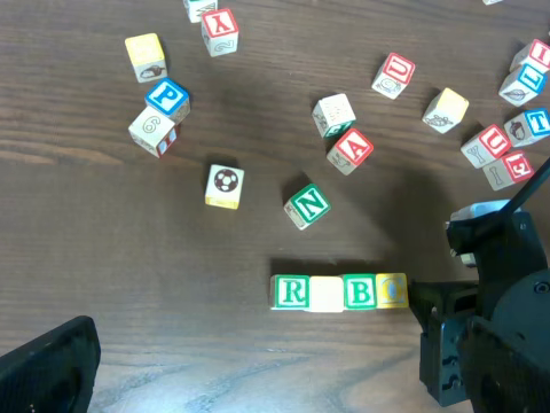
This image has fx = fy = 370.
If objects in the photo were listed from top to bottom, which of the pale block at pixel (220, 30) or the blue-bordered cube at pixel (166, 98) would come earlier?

the pale block

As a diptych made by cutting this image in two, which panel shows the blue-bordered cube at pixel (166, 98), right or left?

left

